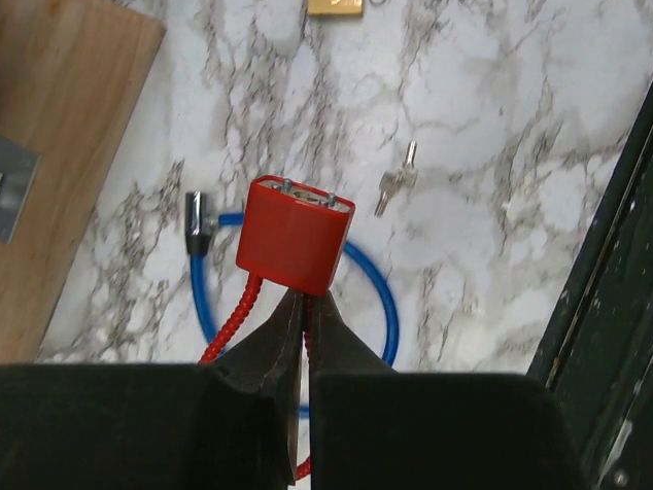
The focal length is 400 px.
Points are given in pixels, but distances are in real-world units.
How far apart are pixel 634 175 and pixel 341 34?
0.946ft

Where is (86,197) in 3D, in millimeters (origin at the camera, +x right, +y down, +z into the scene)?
(-245, -49, 409)

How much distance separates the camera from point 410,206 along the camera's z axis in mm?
371

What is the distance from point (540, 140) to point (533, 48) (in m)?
0.08

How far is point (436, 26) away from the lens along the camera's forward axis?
0.36 metres

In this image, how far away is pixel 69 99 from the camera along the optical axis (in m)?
0.41

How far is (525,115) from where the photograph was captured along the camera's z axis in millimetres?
354

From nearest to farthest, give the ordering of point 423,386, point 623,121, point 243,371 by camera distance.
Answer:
point 423,386 < point 243,371 < point 623,121

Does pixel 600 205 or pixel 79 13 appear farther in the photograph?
pixel 79 13

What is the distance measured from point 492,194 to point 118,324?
392 mm

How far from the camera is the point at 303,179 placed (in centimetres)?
38.5

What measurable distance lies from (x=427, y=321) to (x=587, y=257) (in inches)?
5.90

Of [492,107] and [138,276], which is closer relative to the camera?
[492,107]

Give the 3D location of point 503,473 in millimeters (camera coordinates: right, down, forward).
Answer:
(13, 17, 29)

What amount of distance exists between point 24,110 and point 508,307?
51.6 cm

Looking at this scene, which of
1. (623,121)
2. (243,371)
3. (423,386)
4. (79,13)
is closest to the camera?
(423,386)

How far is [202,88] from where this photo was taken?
1.307ft

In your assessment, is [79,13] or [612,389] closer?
[612,389]

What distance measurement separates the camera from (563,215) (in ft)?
1.15

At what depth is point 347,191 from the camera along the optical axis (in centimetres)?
37.9

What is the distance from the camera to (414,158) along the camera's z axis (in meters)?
0.37

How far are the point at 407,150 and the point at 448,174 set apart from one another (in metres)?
0.04

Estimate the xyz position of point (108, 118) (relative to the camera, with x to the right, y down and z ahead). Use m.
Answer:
(-0.217, -0.126, 0.400)
